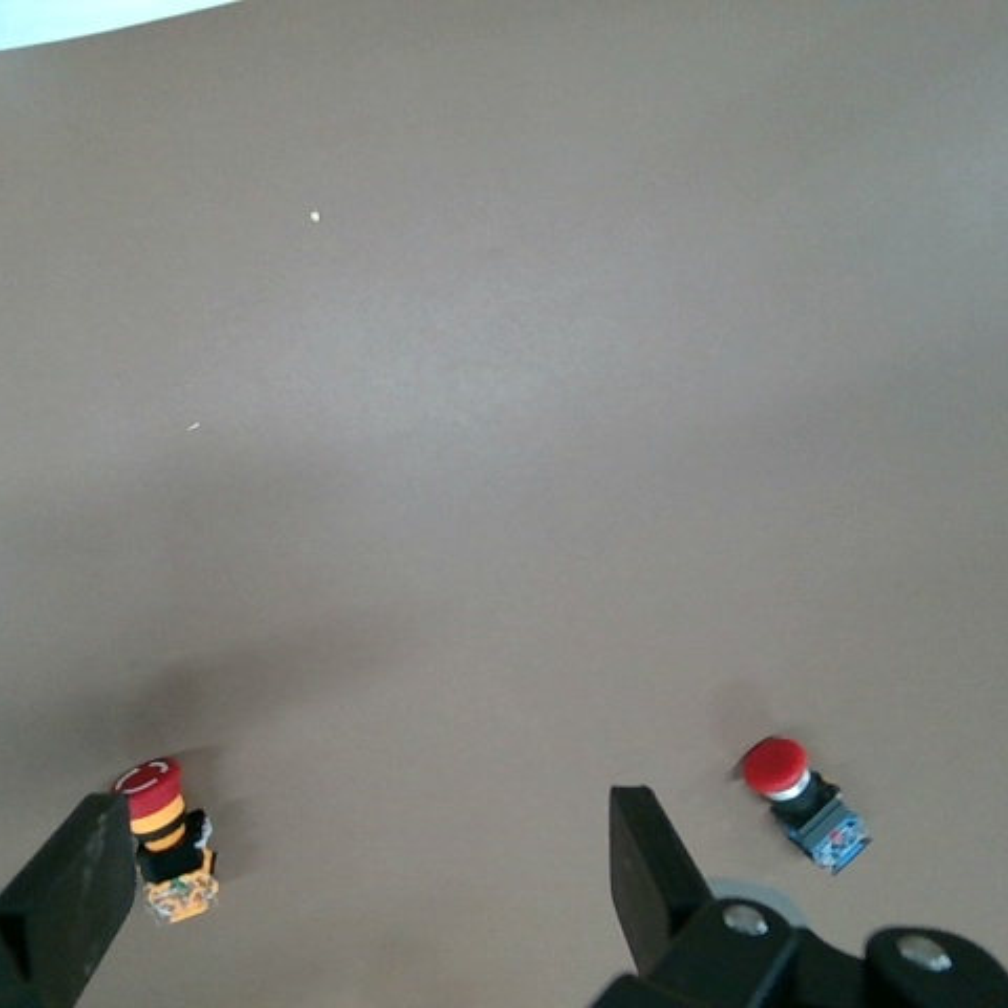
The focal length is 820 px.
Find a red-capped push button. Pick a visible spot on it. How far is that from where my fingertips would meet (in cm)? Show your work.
Where the fingertips would meet: pixel (371, 803), depth ≈ 16.4 cm
Red-capped push button: pixel (778, 771), depth ≈ 46.8 cm
Forward = object depth − fingertip depth = 46.8 − 16.4 = 30.4 cm
Right of the fingertips ≈ 21.5 cm
Down from the fingertips ≈ 9.3 cm
Straight-line distance = √(forward² + right² + down²) = √(30.4² + 21.5² + 9.3²) = 38.4 cm
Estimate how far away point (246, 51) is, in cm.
41.5
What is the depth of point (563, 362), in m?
0.454
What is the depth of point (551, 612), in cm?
46.5
